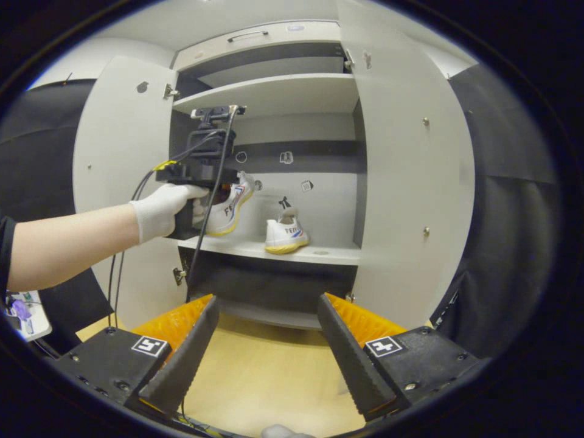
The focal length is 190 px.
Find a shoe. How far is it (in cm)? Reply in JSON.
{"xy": [287, 236], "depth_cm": 41.6}
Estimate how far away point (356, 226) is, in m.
0.563
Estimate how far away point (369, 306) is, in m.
0.245
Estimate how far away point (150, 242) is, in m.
0.408
